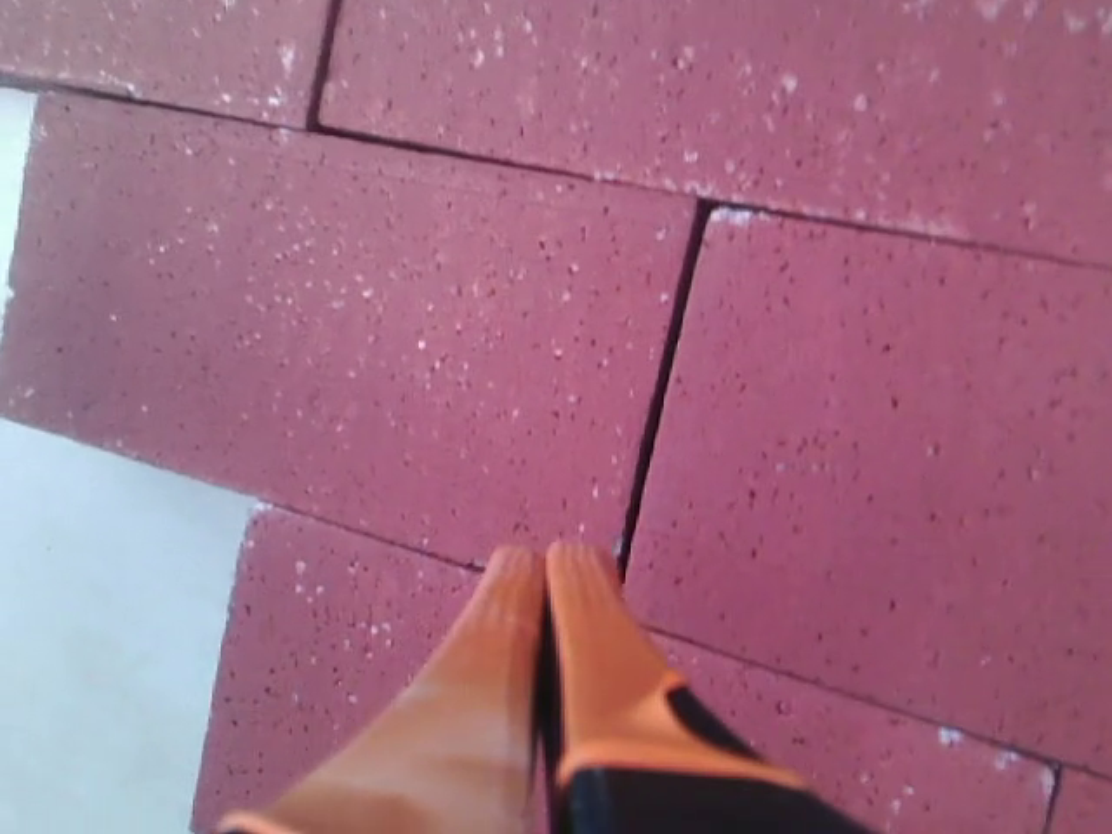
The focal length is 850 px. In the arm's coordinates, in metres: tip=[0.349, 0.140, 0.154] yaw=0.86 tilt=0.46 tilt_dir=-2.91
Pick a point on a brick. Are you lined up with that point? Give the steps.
Brick: at (400, 346)
Where the gripper would land: (708, 465)
Offset right in the picture ≈ -0.096 m
Offset up in the picture ≈ 0.028 m
Picture right, in the arm's axes = (cos(yaw), sin(yaw)) = (cos(0.86), sin(0.86)) = (0.652, 0.758)
Picture up, in the arm's axes = (-sin(yaw), cos(yaw)) = (-0.758, 0.652)
Move = offset right × picture right + offset up × picture up = -0.096 × (0.652, 0.758) + 0.028 × (-0.758, 0.652) = (-0.084, -0.055) m
New position = tip + move = (0.349, 0.140) + (-0.084, -0.055) = (0.265, 0.085) m
Length of the move = √((-0.084)² + (-0.055)²) = 0.100 m
Lined up (within 0.02 m)? 0.100 ≥ 0.02, so no
